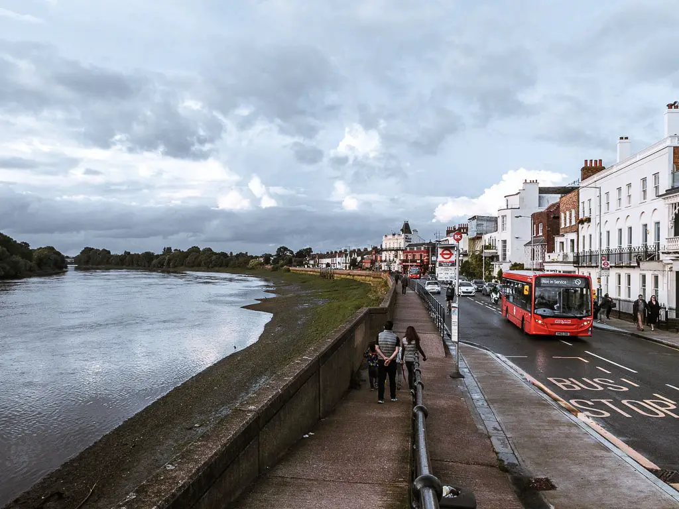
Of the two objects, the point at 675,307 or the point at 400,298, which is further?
the point at 400,298

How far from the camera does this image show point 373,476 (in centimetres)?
571

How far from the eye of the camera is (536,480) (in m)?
7.24

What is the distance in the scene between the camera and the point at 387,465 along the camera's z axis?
6055 millimetres

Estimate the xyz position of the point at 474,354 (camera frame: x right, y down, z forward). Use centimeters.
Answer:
(473, 352, 1828)

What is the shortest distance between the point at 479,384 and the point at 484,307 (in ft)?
86.6

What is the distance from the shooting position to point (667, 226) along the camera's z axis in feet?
91.4

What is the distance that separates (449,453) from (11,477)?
34.0 feet

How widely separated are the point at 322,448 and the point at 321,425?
1108 mm

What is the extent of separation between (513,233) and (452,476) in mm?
70638

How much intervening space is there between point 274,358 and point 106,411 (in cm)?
859

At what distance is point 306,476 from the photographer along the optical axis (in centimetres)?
563

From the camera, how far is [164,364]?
78.0ft

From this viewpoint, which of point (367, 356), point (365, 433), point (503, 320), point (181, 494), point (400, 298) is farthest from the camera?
point (400, 298)

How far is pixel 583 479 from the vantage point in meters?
7.23

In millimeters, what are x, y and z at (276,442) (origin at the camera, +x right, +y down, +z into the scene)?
(-720, 2160, 5996)

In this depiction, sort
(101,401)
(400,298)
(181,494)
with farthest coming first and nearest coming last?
1. (400,298)
2. (101,401)
3. (181,494)

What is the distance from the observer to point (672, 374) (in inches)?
594

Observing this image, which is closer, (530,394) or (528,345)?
(530,394)

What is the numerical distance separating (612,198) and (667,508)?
3437cm

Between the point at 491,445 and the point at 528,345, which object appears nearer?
the point at 491,445

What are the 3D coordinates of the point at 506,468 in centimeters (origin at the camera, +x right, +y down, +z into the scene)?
(244, 313, 761)

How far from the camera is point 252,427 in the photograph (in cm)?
517
